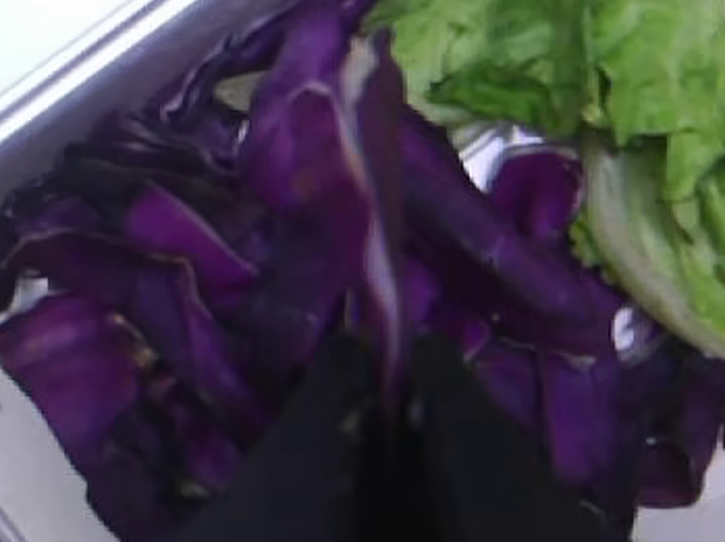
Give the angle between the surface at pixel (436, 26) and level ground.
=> about 9°
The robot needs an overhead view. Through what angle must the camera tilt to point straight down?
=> about 7°
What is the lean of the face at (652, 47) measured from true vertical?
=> about 75°
